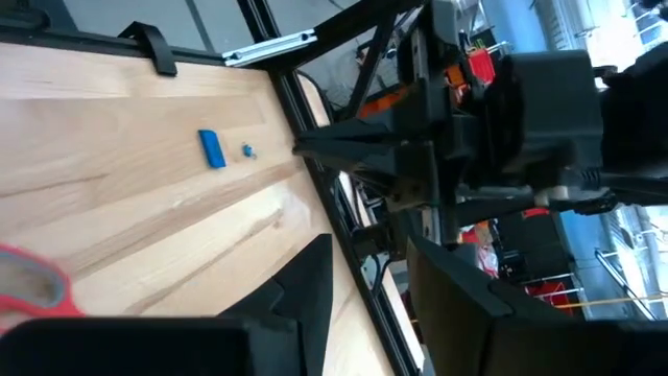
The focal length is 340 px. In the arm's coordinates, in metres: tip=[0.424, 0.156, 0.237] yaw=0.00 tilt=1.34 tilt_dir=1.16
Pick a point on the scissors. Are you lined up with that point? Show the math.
Scissors: at (61, 307)
Where the gripper would land if it went straight down: (6, 359)
Error right in the picture ≈ 0.011 m
Error up in the picture ≈ 0.035 m
Picture right, in the arm's axes = (cos(yaw), sin(yaw)) = (cos(0.00), sin(0.00)) = (1.000, 0.000)
Picture up, in the arm's axes = (-sin(yaw), cos(yaw)) = (0.000, 1.000)
Move = error right × picture right + error up × picture up = 0.011 × (1.000, 0.000) + 0.035 × (0.000, 1.000) = (0.011, 0.035) m
New position = tip + move = (0.424, 0.156) + (0.011, 0.035) = (0.435, 0.191) m
Distance to move = √(0.011² + 0.035²) = 0.037 m
Lined up (within 0.02 m)? 0.037 ≥ 0.02, so no
